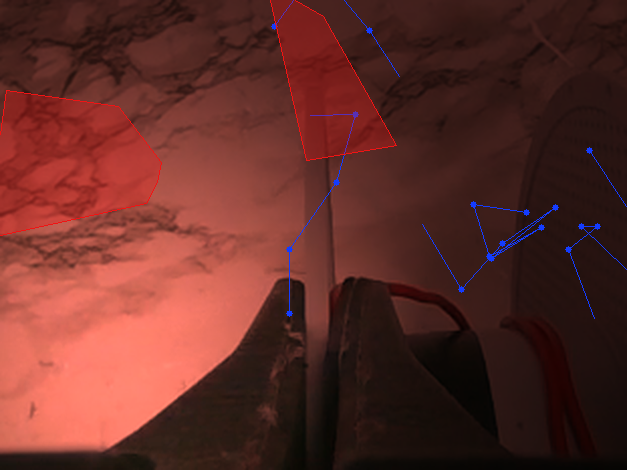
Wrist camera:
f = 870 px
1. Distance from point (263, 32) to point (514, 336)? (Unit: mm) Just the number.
224
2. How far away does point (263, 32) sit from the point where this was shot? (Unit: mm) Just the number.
381
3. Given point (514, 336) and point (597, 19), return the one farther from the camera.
point (597, 19)
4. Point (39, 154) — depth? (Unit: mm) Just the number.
391
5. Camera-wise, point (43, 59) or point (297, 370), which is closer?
point (297, 370)
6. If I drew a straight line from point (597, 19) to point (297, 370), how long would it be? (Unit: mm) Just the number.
299
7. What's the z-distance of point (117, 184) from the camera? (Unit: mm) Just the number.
382
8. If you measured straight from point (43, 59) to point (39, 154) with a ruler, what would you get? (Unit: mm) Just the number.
44
